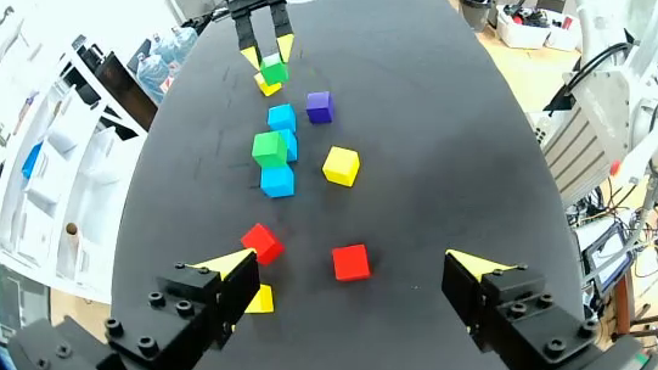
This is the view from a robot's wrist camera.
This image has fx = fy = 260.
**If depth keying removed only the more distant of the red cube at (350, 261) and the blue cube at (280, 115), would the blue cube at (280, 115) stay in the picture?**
no

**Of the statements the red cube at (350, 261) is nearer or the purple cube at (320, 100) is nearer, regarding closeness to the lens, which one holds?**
the red cube is nearer

